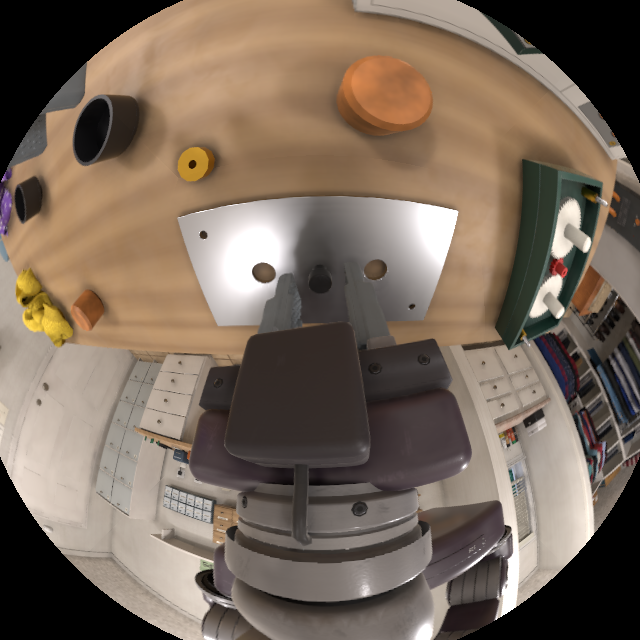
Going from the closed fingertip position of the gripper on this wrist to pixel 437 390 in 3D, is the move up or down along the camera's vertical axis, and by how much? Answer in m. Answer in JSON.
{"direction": "down", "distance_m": 0.050}

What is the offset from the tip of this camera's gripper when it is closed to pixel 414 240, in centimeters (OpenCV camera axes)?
(7.6, -3.7, -0.4)

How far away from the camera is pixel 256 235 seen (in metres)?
0.148

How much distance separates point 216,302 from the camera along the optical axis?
0.192 m

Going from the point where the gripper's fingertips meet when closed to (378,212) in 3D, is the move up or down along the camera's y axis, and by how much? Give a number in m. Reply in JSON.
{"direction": "up", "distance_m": 0.051}

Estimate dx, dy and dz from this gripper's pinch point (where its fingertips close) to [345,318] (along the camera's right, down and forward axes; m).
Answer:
(0.025, 0.026, 0.055)

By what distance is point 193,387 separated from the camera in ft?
4.328

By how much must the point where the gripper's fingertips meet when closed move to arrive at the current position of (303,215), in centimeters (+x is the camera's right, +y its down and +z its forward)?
(-1.3, -4.8, -1.7)

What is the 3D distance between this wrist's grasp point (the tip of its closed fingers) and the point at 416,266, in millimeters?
88

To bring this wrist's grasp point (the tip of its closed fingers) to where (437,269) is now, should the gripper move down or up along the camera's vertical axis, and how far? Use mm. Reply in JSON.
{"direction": "up", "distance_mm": 19}

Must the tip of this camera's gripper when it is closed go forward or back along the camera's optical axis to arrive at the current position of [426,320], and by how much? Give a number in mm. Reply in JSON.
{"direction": "forward", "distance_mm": 67}

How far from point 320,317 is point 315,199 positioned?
0.114 metres

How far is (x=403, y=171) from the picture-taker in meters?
0.117

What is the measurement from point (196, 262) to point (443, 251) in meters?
0.219

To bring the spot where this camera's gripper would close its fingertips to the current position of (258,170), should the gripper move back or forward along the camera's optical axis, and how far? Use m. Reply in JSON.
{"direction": "back", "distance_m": 0.039}

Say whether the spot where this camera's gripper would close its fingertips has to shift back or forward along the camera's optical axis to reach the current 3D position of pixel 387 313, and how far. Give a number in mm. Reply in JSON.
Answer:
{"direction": "forward", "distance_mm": 51}

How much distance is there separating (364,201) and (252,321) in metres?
0.156

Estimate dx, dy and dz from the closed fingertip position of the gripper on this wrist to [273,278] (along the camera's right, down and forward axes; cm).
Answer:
(-4.2, -0.9, 2.3)

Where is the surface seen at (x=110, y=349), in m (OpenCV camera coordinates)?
(-2.126, 0.299, 1.352)

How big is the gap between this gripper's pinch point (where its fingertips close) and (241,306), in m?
0.089
